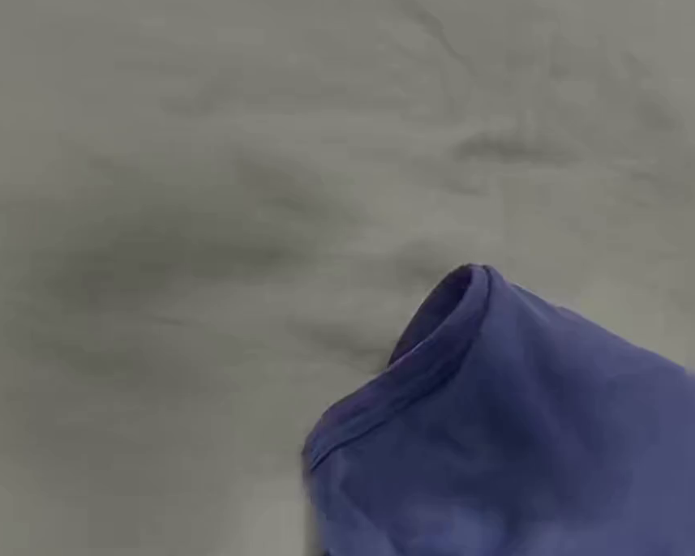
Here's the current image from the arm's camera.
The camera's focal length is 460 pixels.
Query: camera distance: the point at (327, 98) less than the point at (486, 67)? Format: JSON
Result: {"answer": true}
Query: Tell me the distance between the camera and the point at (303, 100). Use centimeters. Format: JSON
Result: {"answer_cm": 23.1}
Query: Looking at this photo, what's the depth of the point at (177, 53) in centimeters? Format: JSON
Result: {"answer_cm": 22.3}
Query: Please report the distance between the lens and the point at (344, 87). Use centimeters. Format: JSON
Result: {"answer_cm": 24.2}
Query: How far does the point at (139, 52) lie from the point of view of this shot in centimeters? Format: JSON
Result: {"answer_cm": 21.8}
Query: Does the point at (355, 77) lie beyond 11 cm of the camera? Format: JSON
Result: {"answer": true}
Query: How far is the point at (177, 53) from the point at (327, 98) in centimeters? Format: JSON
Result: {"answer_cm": 8.5}
